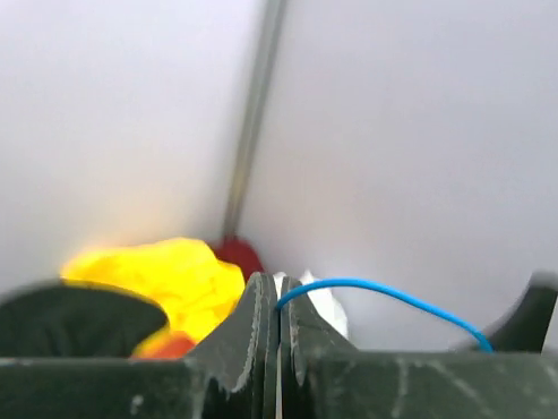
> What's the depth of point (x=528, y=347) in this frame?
Looks like 289 millimeters.
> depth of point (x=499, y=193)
Roughly 655 millimeters.
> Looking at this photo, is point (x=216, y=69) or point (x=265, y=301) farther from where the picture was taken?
Point (x=216, y=69) is further.
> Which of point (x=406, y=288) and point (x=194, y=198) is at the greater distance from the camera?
Point (x=194, y=198) is further.
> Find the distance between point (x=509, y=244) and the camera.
Depth: 659 millimeters.
